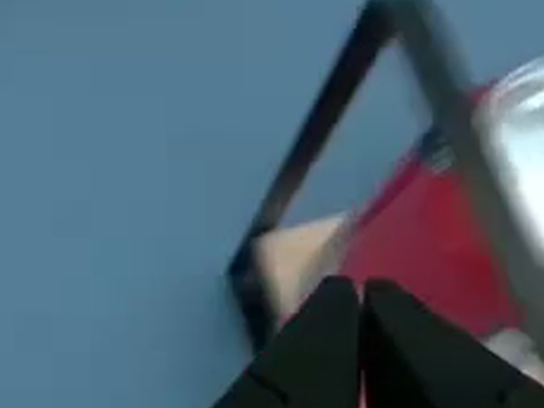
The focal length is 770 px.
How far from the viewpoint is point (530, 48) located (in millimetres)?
407

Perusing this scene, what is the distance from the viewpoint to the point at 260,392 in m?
0.072

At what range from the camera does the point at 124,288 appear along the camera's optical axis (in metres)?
0.305

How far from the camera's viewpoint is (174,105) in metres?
0.350

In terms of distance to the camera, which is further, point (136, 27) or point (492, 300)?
point (136, 27)

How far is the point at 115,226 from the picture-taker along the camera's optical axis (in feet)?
1.043

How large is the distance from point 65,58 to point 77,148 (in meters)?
0.046

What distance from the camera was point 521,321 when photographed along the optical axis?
0.491 ft

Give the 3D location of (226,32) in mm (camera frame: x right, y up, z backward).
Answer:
(-22, 83, -367)

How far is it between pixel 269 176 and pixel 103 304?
0.093 m

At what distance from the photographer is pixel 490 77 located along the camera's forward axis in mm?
391

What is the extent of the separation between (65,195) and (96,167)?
0.062 ft

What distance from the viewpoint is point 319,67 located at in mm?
371

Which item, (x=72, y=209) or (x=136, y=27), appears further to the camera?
(x=136, y=27)

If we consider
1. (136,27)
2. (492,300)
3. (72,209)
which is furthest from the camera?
(136,27)

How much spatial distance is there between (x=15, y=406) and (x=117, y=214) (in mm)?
85

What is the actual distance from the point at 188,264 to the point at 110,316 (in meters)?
0.038

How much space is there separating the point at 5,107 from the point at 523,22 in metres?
0.270

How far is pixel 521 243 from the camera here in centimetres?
15.1

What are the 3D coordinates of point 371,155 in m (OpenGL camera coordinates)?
(0.045, 0.022, -0.348)

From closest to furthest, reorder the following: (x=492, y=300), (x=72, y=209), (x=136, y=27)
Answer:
(x=492, y=300) < (x=72, y=209) < (x=136, y=27)

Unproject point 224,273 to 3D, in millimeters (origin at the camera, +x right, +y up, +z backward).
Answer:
(-19, -28, -316)
